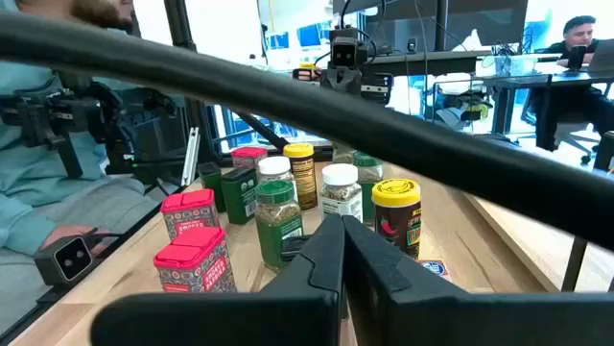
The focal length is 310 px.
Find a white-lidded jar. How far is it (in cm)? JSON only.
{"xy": [340, 191], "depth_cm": 38.0}
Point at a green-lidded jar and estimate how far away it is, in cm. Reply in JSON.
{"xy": [278, 210], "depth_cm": 34.9}
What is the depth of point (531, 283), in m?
0.32
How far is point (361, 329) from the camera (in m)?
0.08
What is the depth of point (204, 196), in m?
0.42
